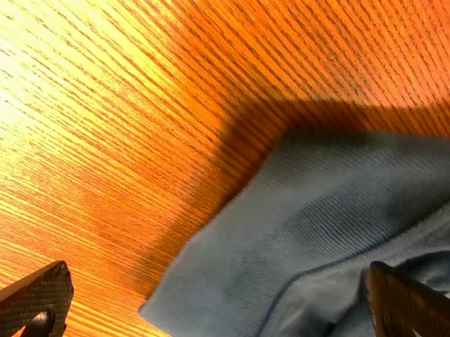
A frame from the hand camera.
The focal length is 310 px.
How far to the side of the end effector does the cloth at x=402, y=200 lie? 8.0 cm to the right or so.
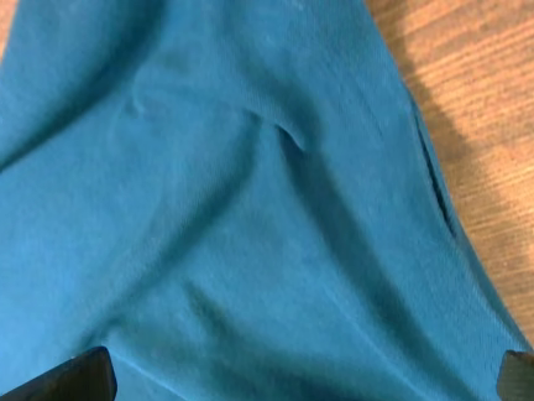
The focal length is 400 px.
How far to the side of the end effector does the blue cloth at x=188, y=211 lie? 6.9 cm to the left or so.
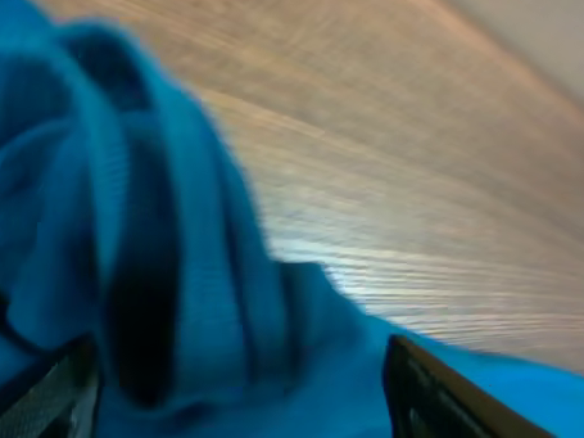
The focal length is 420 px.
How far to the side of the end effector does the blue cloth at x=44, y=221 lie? 4.1 cm to the left or so.
